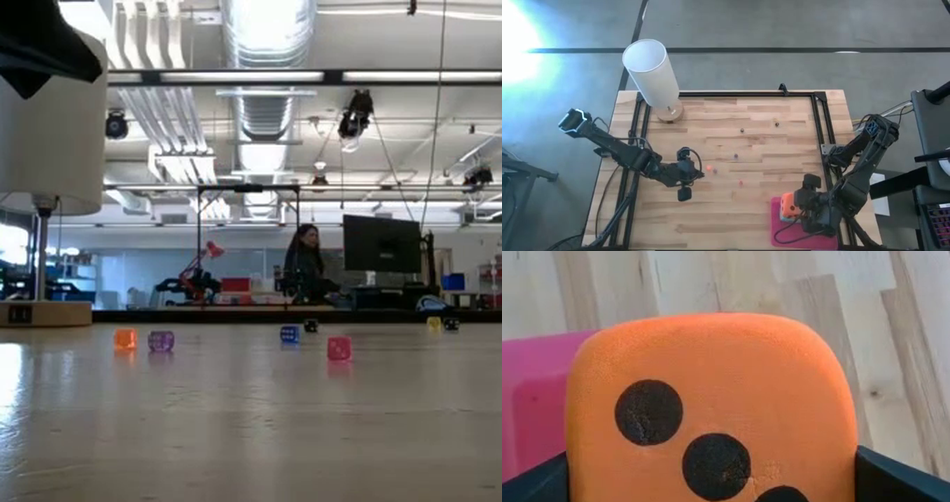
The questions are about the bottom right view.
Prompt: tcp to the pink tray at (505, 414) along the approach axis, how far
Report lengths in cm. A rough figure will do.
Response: Around 16 centimeters

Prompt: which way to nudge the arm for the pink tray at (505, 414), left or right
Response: Left

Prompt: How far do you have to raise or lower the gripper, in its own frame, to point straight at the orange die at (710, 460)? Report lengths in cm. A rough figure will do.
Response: Up by 1 centimeter

